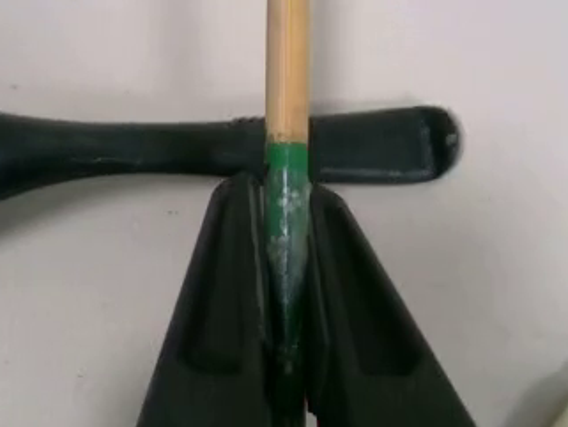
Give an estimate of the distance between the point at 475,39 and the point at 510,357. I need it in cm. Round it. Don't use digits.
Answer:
nine centimetres
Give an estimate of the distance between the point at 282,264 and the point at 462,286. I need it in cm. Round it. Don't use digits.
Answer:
eight centimetres
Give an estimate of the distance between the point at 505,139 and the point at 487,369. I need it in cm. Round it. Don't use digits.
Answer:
six centimetres
